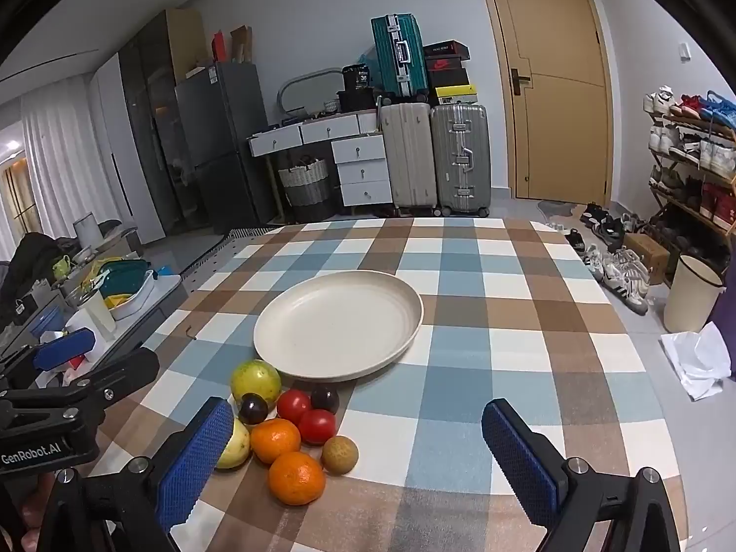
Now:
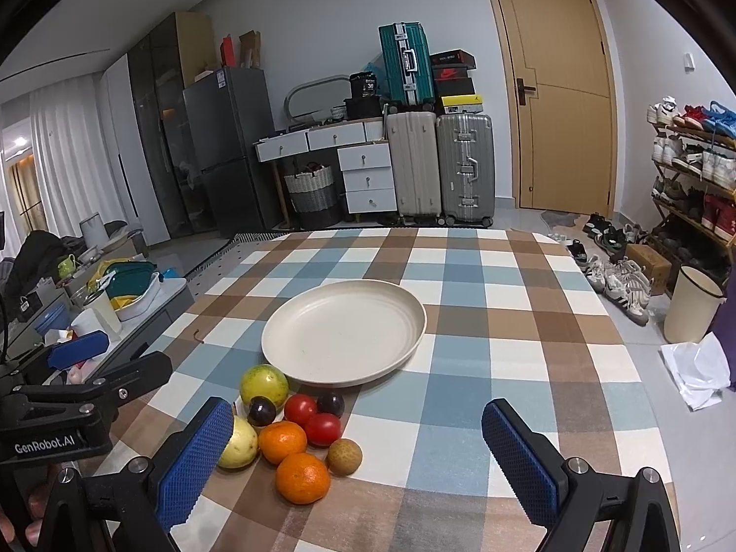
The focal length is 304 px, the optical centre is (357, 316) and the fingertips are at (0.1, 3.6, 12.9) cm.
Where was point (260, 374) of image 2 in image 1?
[251, 370]
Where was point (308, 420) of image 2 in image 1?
[301, 416]
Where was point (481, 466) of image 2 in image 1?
[482, 462]
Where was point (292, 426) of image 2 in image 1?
[285, 424]
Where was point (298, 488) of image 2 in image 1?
[291, 489]
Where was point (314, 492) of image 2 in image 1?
[308, 492]
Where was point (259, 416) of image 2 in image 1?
[250, 414]
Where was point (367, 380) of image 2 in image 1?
[363, 373]
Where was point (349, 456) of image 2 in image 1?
[343, 454]
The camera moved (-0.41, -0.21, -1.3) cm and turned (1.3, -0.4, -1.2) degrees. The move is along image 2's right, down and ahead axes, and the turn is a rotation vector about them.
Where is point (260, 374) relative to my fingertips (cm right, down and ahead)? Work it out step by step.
Match in image 1: (251, 370)
Lens distortion: small
With the camera's turn undone = (251, 370) rotated by (-1.3, 0.4, 1.2) degrees = (252, 375)
Disparity in x = 252 − 260 = -8 px, too small to triangulate
Depth ≈ 29.7 cm
Right of the camera ≈ -10.0 cm
Down from the camera ≈ 5.9 cm
Offset = (right, down, depth) − fingertips = (-10.0, 5.9, 29.7) − (0.1, 3.6, 12.9) = (-10.1, 2.3, 16.8) cm
Between the fingers? no
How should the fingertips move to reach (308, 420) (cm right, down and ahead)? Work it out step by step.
Match in image 1: (301, 416)
Lens distortion: small
With the camera's turn undone = (301, 416) rotated by (-1.3, 0.4, 1.2) degrees = (301, 422)
Disparity in x = 301 − 308 = -7 px, too small to triangulate
Depth ≈ 28.1 cm
Right of the camera ≈ -4.8 cm
Down from the camera ≈ 10.0 cm
Offset = (right, down, depth) − fingertips = (-4.8, 10.0, 28.1) − (0.1, 3.6, 12.9) = (-4.9, 6.4, 15.2) cm
Between the fingers? no
